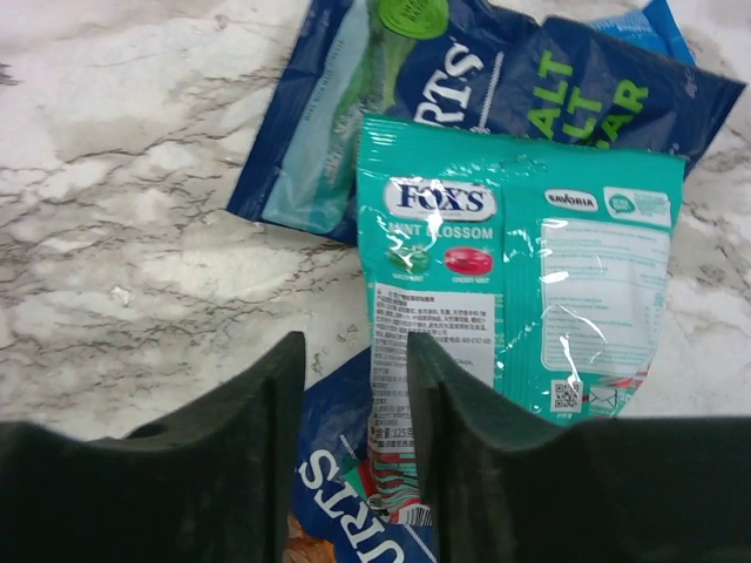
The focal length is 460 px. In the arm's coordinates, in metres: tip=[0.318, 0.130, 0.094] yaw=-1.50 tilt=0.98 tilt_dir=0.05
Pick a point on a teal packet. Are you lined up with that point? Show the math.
Teal packet: pixel (520, 251)
Going straight down, the gripper lands at: (356, 337)
Error right in the picture: about 0.063 m
Error up in the picture: about 0.033 m
Picture right, in the arm's axes = (cos(yaw), sin(yaw)) = (cos(-1.50), sin(-1.50)) = (0.071, -0.997)
Picture up, in the arm's axes = (-sin(yaw), cos(yaw)) = (0.997, 0.071)
Move = error right * picture right + error up * picture up = 0.063 * (0.071, -0.997) + 0.033 * (0.997, 0.071) = (0.037, -0.060) m
Goal = tip + move = (0.318, 0.130) + (0.037, -0.060) = (0.355, 0.070) m
Distance to move = sqrt(0.037^2 + (-0.060)^2) = 0.070 m
Lined up (within 0.02 m)? 0.070 >= 0.02, so no
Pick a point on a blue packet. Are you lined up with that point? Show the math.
Blue packet: pixel (473, 65)
Going straight down, the gripper lands at: (356, 337)
Error right in the picture: about 0.048 m
Error up in the picture: about 0.108 m
Picture right, in the arm's axes = (cos(yaw), sin(yaw)) = (cos(-1.50), sin(-1.50)) = (0.071, -0.997)
Picture up, in the arm's axes = (-sin(yaw), cos(yaw)) = (0.997, 0.071)
Move = error right * picture right + error up * picture up = 0.048 * (0.071, -0.997) + 0.108 * (0.997, 0.071) = (0.111, -0.040) m
Goal = tip + move = (0.318, 0.130) + (0.111, -0.040) = (0.429, 0.090) m
Distance to move = sqrt(0.111^2 + (-0.040)^2) = 0.118 m
Lined up (within 0.02 m)? 0.118 >= 0.02, so no
